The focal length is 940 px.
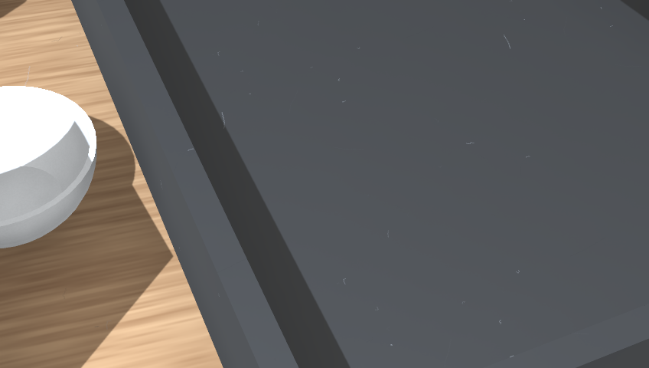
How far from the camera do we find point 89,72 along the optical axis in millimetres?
525

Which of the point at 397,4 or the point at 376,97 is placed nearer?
the point at 376,97

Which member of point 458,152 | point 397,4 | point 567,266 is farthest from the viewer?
point 397,4

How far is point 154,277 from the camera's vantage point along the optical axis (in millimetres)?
429

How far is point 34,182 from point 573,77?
11.63 inches

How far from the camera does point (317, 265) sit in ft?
1.416

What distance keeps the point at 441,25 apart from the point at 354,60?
62mm

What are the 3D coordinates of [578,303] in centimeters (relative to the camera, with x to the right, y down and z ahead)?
(11.4, 5.3, 42.0)

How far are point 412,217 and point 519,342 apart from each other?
0.082 metres

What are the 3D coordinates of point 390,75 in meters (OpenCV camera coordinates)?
(0.037, -0.060, 0.523)

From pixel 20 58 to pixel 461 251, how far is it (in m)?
0.274

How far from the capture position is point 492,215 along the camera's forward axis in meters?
0.454

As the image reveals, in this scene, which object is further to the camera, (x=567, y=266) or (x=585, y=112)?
(x=585, y=112)

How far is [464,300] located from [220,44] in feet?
0.708

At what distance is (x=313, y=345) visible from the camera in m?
0.402

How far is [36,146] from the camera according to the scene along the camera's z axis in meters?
0.469

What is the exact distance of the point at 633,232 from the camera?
0.448 m

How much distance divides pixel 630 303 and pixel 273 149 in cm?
18.8

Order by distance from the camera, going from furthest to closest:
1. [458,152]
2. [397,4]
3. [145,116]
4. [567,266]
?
[397,4] → [458,152] → [567,266] → [145,116]

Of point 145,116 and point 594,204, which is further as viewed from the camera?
point 594,204

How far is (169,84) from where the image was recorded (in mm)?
515

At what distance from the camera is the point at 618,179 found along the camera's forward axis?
18.59 inches

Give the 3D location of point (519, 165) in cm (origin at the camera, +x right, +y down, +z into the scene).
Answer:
(9.9, -1.0, 47.8)
